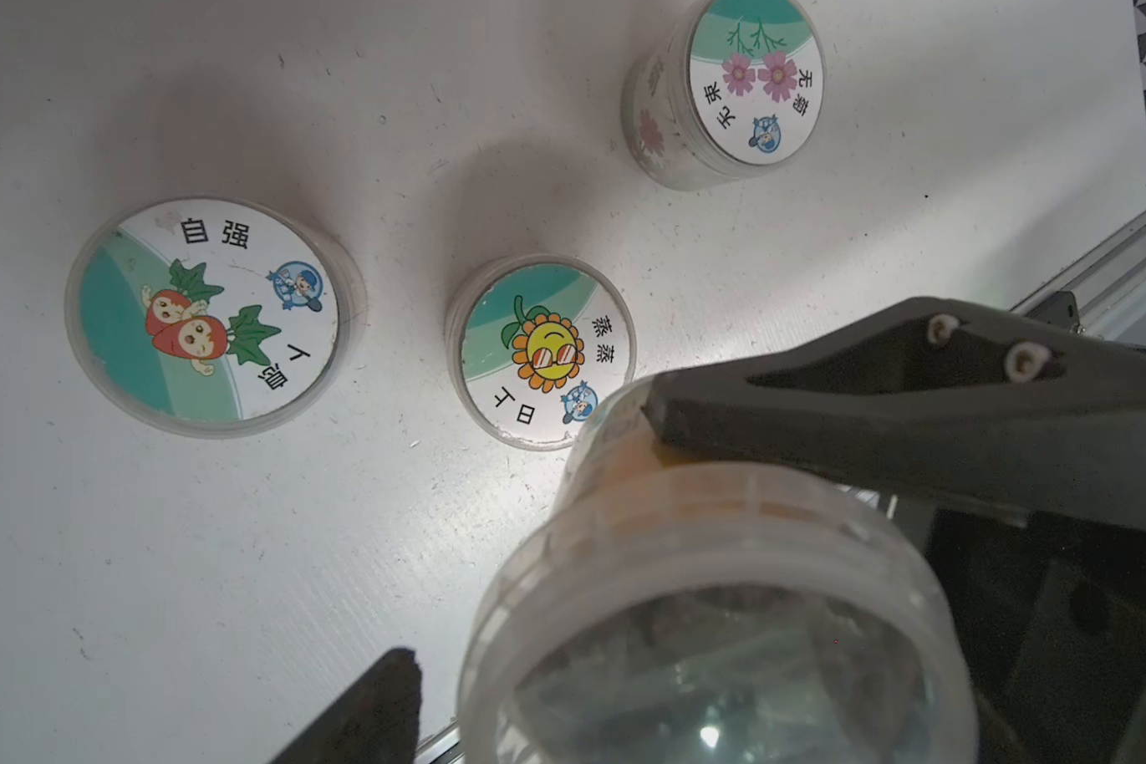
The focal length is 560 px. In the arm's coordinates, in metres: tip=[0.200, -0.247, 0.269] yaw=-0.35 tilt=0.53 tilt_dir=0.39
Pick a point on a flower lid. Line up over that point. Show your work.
Flower lid: at (756, 71)
Spot straight below the gripper: (490, 419)
Gap right in the image ≈ 0.130 m
Gap up in the image ≈ 0.151 m
Image right, in the arm's axes = (cos(yaw), sin(yaw)) = (cos(-0.35), sin(-0.35)) = (0.939, -0.343)
Image up, in the arm's axes = (-sin(yaw), cos(yaw)) = (0.343, 0.939)
Move = gap right * image right + gap up * image up = 0.130 * (0.939, -0.343) + 0.151 * (0.343, 0.939) = (0.174, 0.097) m
Target = tip + move = (0.200, -0.247) + (0.174, 0.097) = (0.374, -0.150) m
Length of the move = sqrt(0.174^2 + 0.097^2) = 0.199 m
Already lined up (within 0.02 m)? 0.199 >= 0.02, so no
